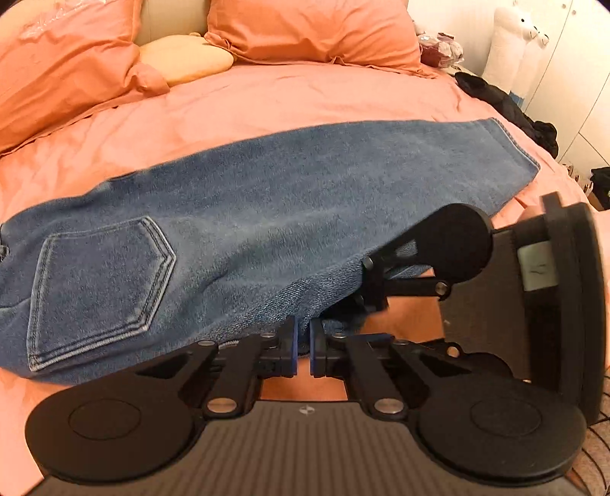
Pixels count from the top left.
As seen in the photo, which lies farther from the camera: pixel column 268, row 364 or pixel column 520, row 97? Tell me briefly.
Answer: That's pixel column 520, row 97.
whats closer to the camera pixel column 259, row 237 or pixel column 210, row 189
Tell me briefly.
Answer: Pixel column 259, row 237, by the look of it.
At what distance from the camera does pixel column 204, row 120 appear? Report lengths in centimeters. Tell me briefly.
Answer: 37.1 centimeters or so.
